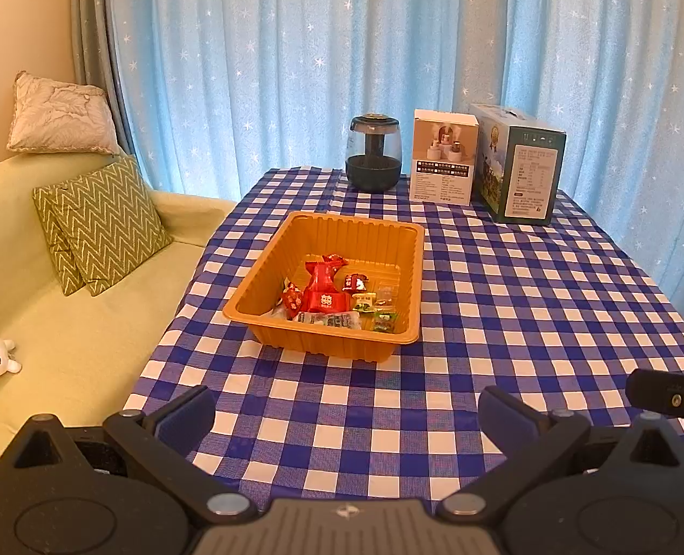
* **depth reading for the blue-and-white checked tablecloth located at [520, 328]:** 50.6 centimetres
* **camera depth of the white box located at [444, 158]:** 78.8 centimetres
* **camera-to-red pouch located at [324, 295] distance:** 51.4 centimetres
* **farther from camera (the green box located at [522, 166] vs the yellow-green sofa located at [7, 285]):** the yellow-green sofa
* **3D dist the orange plastic tray located at [358, 228] to the yellow-green sofa located at [7, 285]:** 113.2 centimetres
* **deeper object, the spot at [333, 241] vs the spot at [69, 176]:** the spot at [69, 176]
* **the orange plastic tray located at [358, 228] camera range:** 62.2 centimetres
